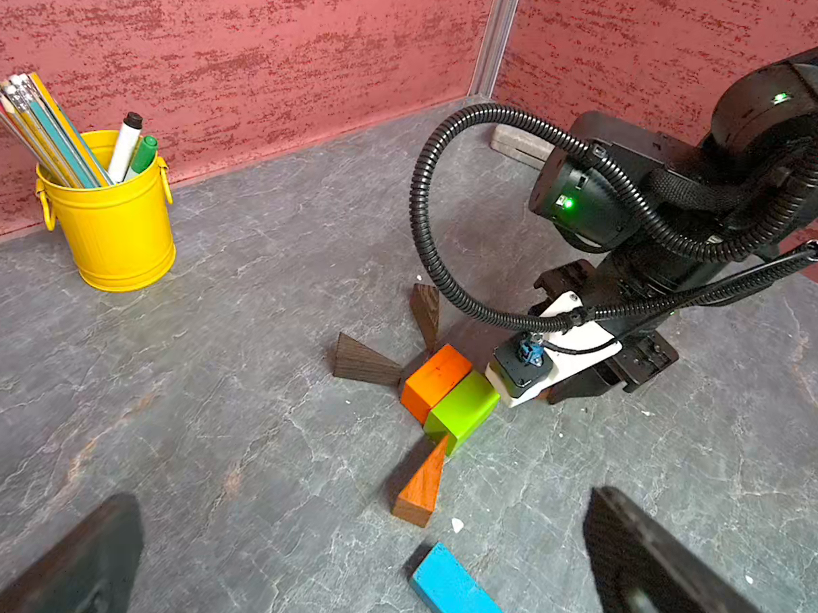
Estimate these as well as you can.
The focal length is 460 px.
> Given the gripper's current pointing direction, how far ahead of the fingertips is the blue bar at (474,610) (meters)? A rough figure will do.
Approximately 0.10 meters.
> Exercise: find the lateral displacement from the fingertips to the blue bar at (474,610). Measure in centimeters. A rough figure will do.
Right 7 centimeters.
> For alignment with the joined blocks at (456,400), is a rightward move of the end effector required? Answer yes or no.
Yes.
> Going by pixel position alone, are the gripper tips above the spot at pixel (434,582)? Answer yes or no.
Yes.
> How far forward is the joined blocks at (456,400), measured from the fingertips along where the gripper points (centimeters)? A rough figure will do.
Approximately 22 centimeters.
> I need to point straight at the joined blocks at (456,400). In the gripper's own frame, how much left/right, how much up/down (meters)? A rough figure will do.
Right 0.08 meters and down 0.18 meters.
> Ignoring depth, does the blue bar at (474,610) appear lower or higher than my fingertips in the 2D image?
Lower.
